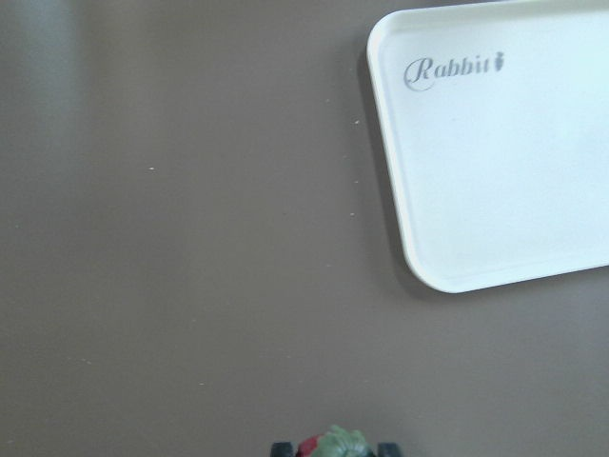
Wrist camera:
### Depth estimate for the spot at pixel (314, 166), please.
Approximately 0.330 m.

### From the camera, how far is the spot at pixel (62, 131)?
Approximately 0.315 m.

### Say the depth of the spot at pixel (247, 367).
Approximately 0.298 m.

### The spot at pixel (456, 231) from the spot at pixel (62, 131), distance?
Approximately 0.295 m.

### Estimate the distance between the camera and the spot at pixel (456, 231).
Approximately 0.332 m.

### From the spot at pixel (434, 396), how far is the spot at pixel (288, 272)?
Approximately 0.133 m.

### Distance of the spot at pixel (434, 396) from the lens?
Approximately 0.307 m.

